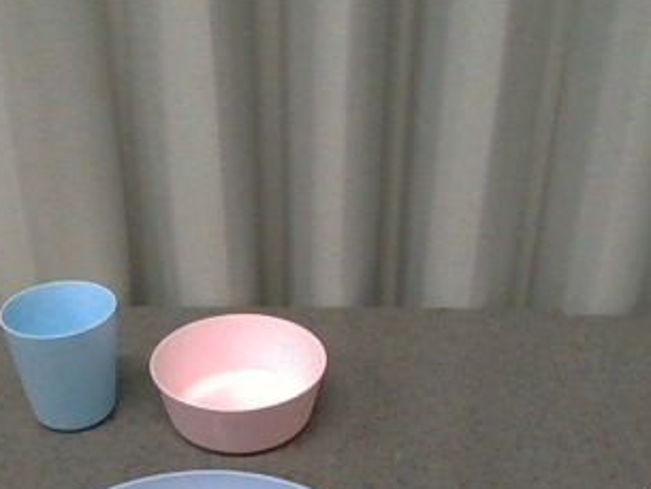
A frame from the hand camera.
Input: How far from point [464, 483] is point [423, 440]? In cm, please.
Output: 5.0 cm.
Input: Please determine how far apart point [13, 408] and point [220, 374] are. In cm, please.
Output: 15.3 cm.
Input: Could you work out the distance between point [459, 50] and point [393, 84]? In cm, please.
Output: 6.1 cm.
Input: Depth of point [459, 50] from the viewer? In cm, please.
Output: 66.6 cm.
